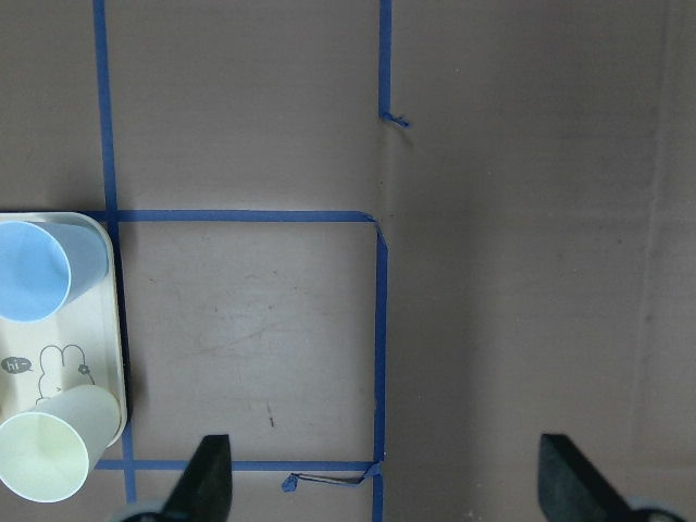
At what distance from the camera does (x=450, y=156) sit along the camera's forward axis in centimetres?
43.8

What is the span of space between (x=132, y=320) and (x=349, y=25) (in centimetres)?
32.3

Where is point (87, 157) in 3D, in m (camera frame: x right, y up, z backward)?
(-0.229, 0.092, -0.439)

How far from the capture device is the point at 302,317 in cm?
46.0

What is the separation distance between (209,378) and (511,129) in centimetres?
35.2

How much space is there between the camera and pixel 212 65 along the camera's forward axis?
0.426 metres

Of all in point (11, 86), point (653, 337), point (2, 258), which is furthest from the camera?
point (653, 337)

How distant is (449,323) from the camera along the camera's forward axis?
46.1cm

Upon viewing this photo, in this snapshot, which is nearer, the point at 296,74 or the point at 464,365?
the point at 296,74

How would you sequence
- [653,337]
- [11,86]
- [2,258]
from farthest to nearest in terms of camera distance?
[653,337] > [11,86] > [2,258]

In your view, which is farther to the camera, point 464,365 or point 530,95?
point 464,365

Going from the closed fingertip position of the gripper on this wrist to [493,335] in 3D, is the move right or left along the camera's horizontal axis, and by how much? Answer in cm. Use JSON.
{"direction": "right", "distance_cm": 11.8}

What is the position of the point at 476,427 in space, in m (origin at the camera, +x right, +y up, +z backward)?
(0.119, -0.156, -0.476)

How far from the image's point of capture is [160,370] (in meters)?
0.469

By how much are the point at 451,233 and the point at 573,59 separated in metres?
0.177

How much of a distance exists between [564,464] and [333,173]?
0.345 meters

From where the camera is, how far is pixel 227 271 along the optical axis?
0.454m

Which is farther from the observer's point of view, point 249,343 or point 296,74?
point 249,343

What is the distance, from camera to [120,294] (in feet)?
1.505

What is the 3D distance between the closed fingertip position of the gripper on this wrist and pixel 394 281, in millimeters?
298

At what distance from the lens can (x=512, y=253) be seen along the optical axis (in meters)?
0.451

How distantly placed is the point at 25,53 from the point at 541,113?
17.38 inches

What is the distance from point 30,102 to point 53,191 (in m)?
0.077

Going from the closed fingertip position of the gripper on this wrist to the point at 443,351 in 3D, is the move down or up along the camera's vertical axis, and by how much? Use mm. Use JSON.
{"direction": "down", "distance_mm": 24}

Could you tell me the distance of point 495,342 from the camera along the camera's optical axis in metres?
0.463

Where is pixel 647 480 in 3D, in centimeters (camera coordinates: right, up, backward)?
(28.7, -21.0, -48.5)

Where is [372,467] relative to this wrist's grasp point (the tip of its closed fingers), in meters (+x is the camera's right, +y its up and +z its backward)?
(0.008, -0.138, -0.322)
